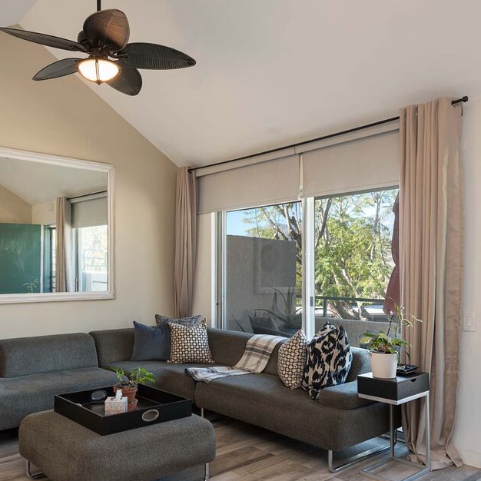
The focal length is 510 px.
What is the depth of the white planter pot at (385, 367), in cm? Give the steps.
Endpoints: (370, 365), (397, 365)
Actual size ≈ 17.1 cm
Size in the image = 397 - 370 = 27 px
Depth = focal length · actual size / size in the image = 510 · 17.1 / 27 = 323.0 cm
